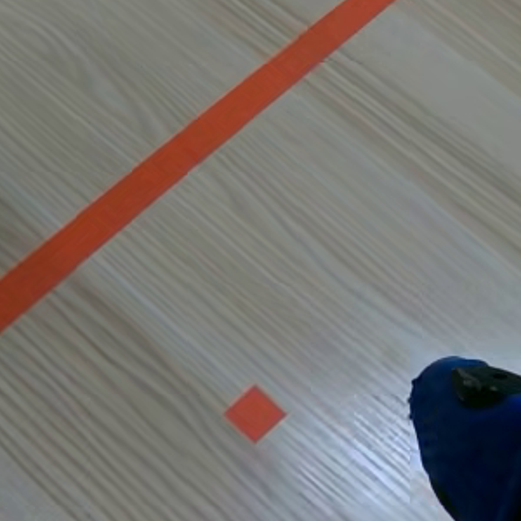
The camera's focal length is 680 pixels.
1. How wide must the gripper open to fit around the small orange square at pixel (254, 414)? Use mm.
19 mm.
